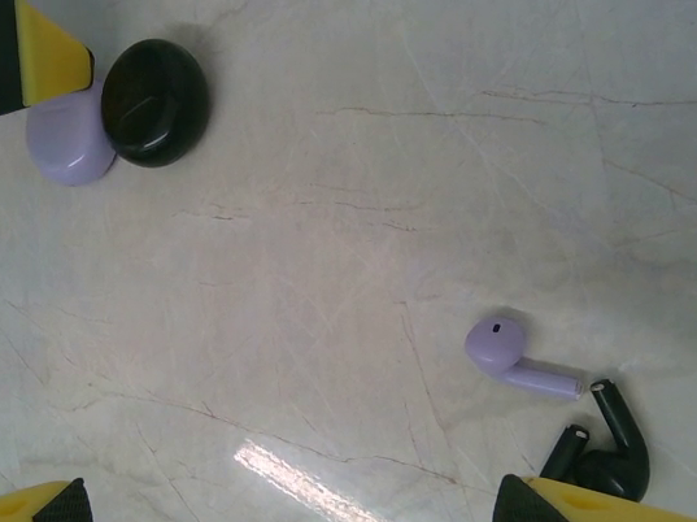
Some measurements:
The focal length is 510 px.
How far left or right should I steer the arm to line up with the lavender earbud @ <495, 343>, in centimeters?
Looks like 5.8 cm to the right.
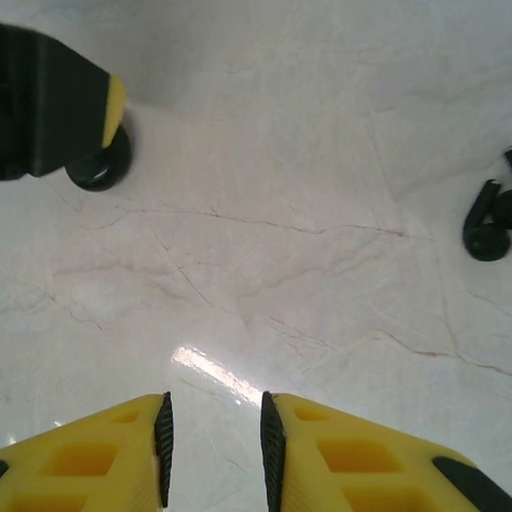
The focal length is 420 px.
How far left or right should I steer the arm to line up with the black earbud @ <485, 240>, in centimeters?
Looks like 10.8 cm to the right.
